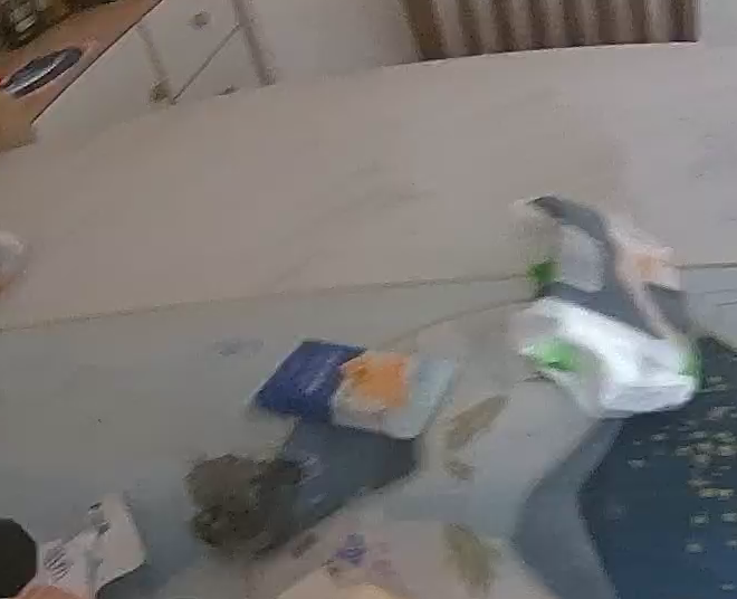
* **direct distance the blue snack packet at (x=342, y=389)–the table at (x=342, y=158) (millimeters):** 257
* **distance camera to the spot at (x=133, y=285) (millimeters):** 551
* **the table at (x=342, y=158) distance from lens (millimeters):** 604
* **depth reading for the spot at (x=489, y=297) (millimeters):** 440
